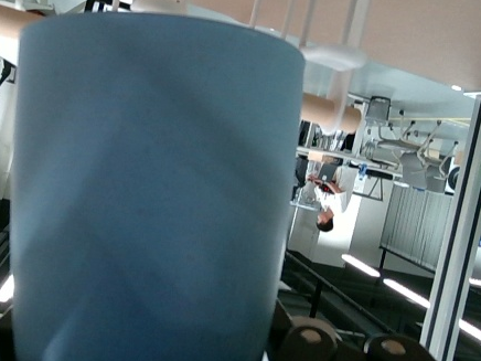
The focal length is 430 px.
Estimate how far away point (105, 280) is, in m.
0.089
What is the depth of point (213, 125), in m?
0.088
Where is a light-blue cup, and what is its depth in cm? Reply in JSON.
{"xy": [158, 128], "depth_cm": 8.6}
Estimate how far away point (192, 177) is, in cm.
8.8
